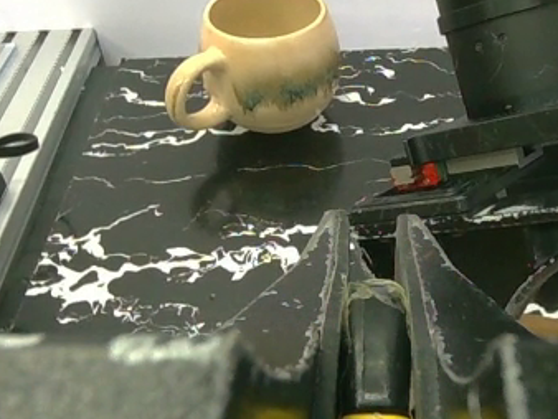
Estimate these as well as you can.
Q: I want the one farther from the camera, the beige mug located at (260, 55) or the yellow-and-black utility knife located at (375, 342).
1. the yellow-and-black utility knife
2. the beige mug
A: 2
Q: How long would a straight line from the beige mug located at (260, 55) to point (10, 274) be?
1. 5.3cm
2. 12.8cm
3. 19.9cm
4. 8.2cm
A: 3
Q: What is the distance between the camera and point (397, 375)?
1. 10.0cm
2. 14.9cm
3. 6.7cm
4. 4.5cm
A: 1
